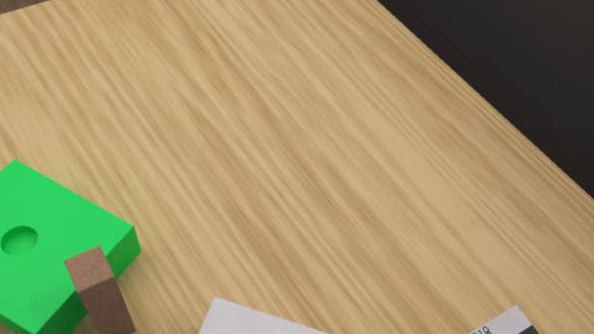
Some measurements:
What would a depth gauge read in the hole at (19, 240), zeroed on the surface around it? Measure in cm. 1.0 cm
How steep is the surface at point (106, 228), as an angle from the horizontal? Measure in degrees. 0 degrees
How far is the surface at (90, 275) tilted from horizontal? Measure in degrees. 0 degrees
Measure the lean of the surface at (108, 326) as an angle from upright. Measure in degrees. 0 degrees
